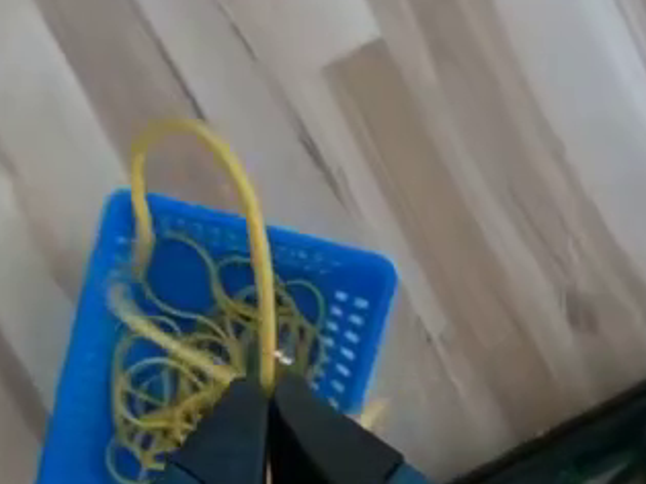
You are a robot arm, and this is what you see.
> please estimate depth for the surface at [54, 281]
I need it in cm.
30
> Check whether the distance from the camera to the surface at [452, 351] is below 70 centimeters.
yes
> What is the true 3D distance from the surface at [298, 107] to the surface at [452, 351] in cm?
13
